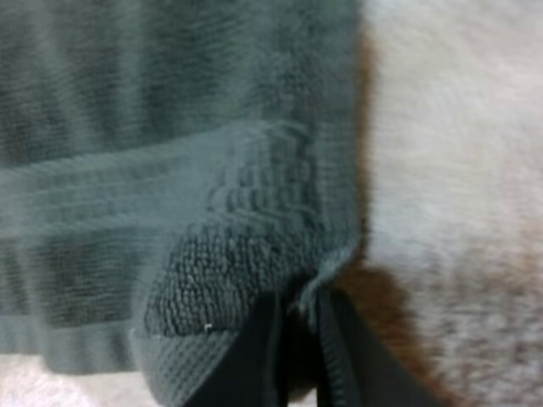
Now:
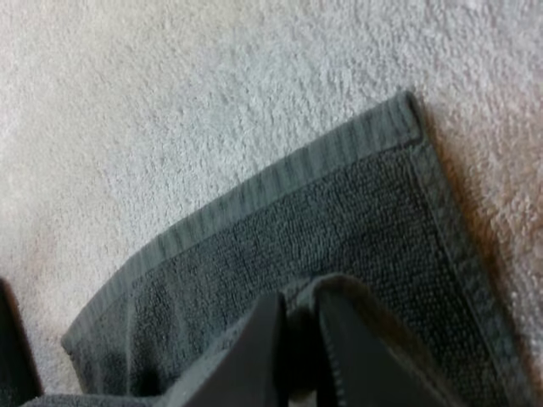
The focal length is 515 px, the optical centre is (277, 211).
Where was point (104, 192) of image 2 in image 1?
out of view
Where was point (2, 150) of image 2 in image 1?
out of view
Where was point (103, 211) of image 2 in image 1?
out of view
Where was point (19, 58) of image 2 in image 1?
out of view
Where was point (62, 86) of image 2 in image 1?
out of view
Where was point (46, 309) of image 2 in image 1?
out of view
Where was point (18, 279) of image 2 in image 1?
out of view
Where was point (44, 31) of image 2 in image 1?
out of view
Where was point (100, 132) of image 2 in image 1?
out of view
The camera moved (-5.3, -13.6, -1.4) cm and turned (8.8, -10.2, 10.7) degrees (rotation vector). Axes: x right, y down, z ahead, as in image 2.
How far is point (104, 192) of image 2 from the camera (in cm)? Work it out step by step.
In image 1: out of view, so can't triangulate
Depth ≈ 29.2 cm
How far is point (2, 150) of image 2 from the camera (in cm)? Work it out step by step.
In image 1: out of view, so can't triangulate
Depth ≈ 38.1 cm
